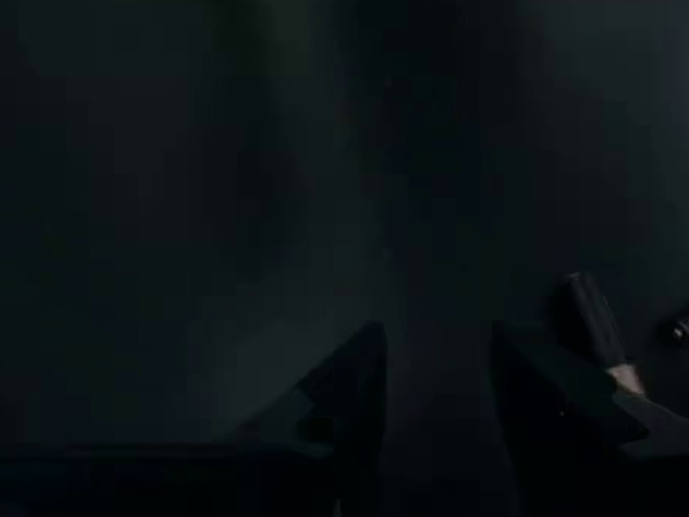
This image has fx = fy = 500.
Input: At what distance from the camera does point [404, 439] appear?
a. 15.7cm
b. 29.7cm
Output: a
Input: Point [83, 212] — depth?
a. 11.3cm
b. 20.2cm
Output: b
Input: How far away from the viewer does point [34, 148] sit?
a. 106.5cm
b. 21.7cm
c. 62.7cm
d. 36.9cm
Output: b
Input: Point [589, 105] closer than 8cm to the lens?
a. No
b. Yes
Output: a
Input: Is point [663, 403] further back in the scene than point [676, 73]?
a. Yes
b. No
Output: b
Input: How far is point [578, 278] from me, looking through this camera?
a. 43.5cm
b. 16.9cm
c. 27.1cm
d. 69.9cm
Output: b
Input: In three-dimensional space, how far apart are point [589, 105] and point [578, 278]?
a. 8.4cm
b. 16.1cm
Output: a
